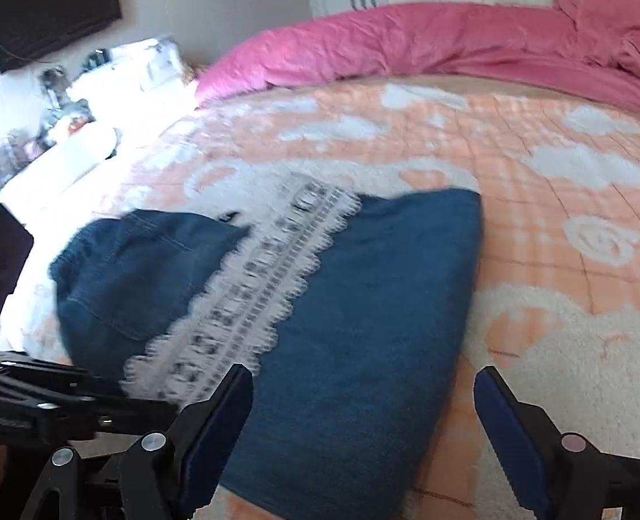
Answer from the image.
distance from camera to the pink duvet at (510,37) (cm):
57.6
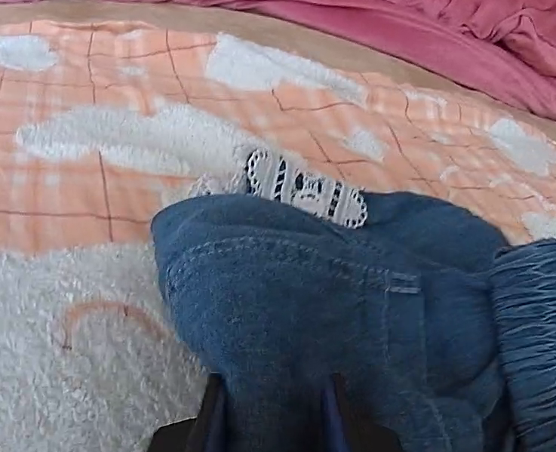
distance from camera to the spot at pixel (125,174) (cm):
24.8
